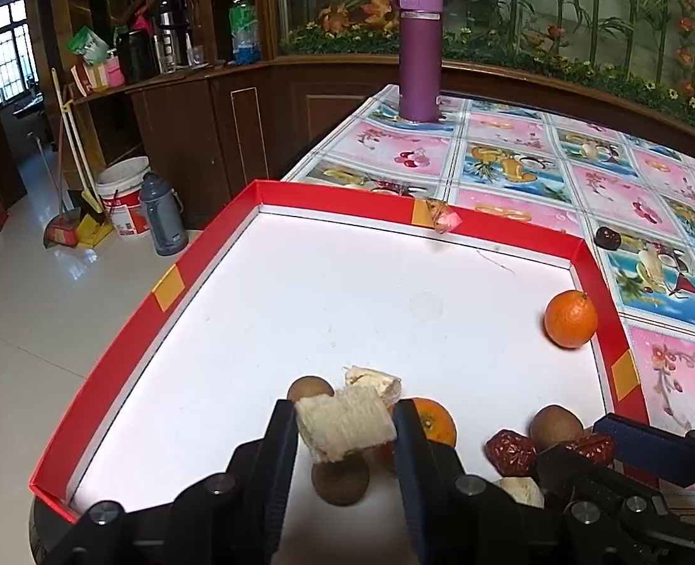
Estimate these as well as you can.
Query: How far does the red-rimmed white tray seen at (145, 322) sit from pixel (446, 12)? Use a full sentence.
Result: The vector from pixel (446, 12) to the red-rimmed white tray seen at (145, 322) has a length of 1.431 m.
Query: Of pixel (21, 456) and pixel (168, 497), which lies nearer to the camera? Use a full sentence.
Result: Out of pixel (21, 456) and pixel (168, 497), closest to the camera is pixel (168, 497).
Query: Does the camera see the small orange seen at (435, 420) from a shorter distance than the red-rimmed white tray seen at (145, 322)? Yes or no?
Result: yes
Query: Would you say pixel (410, 250) or the brown longan seen at (340, 480) is farther from the camera? Use a full sentence.
Result: Looking at pixel (410, 250) and the brown longan seen at (340, 480), the one further back is pixel (410, 250).
Query: I want the one farther from the camera, pixel (446, 21) or pixel (427, 262). Use a full sentence.
Result: Depth comparison of pixel (446, 21) and pixel (427, 262): the farther is pixel (446, 21).
Query: What depth would a depth sensor at the camera report for pixel (122, 205)? Use a full sentence.
Result: The estimated depth of pixel (122, 205) from the camera is 1.558 m.
